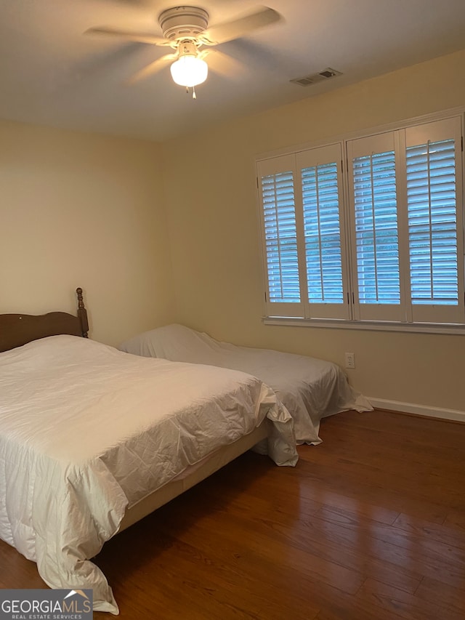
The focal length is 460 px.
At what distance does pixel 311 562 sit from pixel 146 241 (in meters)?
3.31

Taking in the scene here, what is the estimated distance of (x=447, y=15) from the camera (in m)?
2.35

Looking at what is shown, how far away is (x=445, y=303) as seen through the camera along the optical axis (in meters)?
3.12

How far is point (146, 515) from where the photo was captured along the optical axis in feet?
7.09

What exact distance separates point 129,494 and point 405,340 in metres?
2.27

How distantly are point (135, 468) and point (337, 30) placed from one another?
2.39 m

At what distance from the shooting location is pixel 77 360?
10.9 ft

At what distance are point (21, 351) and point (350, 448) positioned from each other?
7.70 ft

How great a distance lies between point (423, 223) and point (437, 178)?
0.30 meters

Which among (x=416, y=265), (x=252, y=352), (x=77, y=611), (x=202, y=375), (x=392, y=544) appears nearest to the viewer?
(x=77, y=611)

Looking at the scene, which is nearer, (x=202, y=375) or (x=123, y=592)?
(x=123, y=592)

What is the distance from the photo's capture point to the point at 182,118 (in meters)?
3.79

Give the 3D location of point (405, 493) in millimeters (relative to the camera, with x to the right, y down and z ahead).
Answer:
(907, 959, 2434)

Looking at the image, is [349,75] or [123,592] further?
[349,75]

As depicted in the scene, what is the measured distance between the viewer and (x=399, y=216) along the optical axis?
3225 mm

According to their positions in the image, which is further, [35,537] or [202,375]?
[202,375]

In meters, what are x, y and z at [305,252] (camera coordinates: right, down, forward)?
(0.59, -0.46, 3.74)

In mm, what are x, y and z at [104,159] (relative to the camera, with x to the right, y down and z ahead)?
(-1138, -1342, 4148)

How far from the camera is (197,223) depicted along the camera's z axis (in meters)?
4.49

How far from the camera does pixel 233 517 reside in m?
2.36

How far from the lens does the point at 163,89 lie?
308cm

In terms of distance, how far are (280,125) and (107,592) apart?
3.37 meters

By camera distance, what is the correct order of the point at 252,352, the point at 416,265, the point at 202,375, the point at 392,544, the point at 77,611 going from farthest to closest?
the point at 252,352, the point at 416,265, the point at 202,375, the point at 392,544, the point at 77,611
